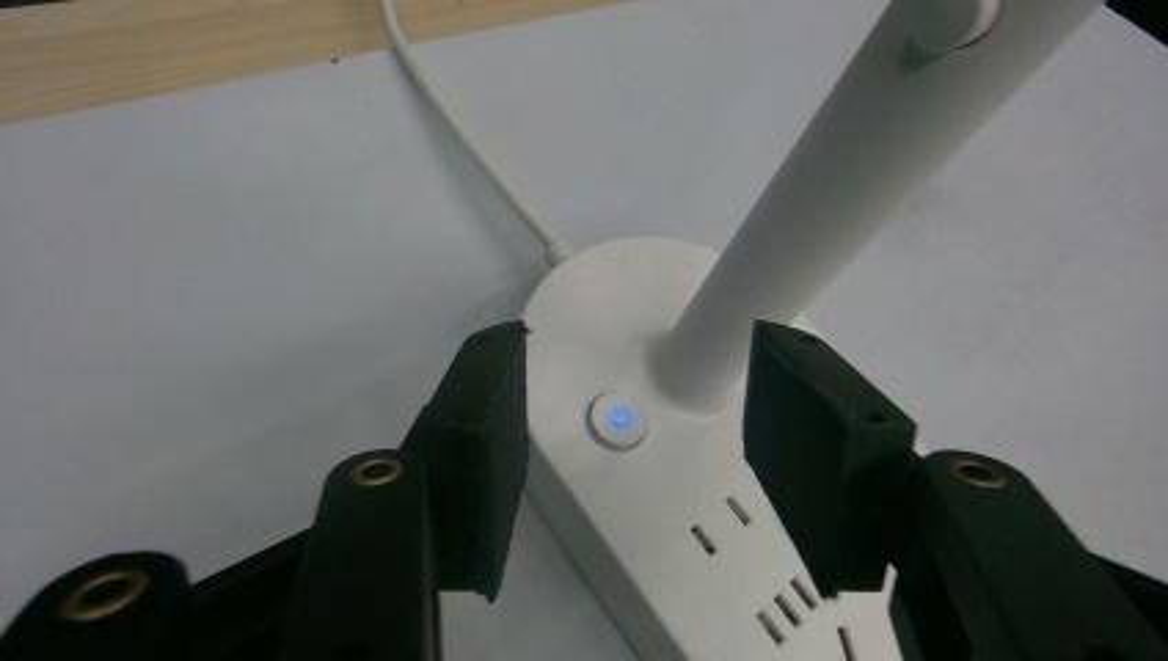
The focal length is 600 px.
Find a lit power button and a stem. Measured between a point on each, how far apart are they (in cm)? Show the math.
Lit power button: at (621, 420), depth ~ 15.5 cm
Stem: at (811, 194), depth ~ 10.4 cm
Offset in the image plane ~ 5.6 cm
Depth offset = 15.5 - 10.4 = 5.1 cm
Distance = sqrt(offset in the image plane**2 + depth offset**2) = sqrt(5.6**2 + 5.1**2) = 7.6 cm
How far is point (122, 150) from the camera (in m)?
0.201
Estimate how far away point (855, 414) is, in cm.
7.3
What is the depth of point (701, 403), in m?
0.161
